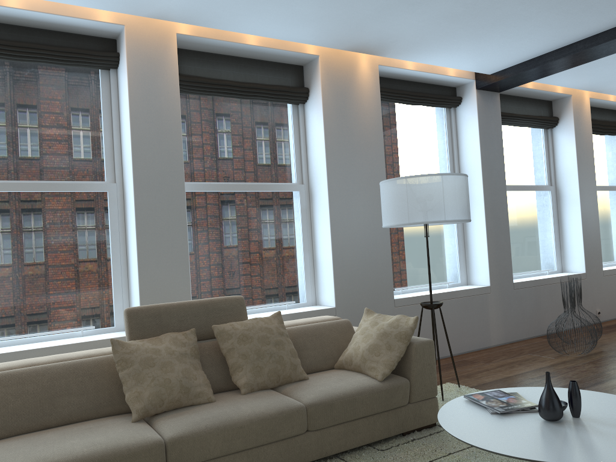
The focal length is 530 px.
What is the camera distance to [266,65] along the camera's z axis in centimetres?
497

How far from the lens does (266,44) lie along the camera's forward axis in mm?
4653

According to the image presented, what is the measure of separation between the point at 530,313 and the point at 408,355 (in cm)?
346

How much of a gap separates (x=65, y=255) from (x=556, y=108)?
632cm

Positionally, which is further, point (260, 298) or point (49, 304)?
point (260, 298)

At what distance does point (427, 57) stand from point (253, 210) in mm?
2248

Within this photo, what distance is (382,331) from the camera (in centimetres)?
352

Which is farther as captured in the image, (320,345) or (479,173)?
(479,173)

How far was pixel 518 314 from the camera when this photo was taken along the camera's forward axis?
6180mm

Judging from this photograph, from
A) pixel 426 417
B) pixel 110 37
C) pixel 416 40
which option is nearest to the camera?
pixel 426 417

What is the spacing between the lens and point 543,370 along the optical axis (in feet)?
15.7

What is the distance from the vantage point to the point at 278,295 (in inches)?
195

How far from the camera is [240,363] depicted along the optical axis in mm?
3247

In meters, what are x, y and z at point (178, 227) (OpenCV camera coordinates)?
(-1.00, -0.03, 4.15)

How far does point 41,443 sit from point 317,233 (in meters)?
3.05

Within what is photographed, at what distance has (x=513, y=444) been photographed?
6.97ft

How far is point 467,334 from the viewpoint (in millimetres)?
5729

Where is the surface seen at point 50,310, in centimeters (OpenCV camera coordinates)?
(-191, 59, 396)

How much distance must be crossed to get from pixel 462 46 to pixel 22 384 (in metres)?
4.40

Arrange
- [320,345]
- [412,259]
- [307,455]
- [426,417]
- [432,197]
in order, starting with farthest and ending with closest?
[412,259], [432,197], [320,345], [426,417], [307,455]

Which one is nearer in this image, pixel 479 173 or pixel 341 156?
pixel 341 156

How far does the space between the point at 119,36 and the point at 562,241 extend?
235 inches

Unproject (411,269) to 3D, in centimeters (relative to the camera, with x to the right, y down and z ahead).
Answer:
(112, 42, 581)
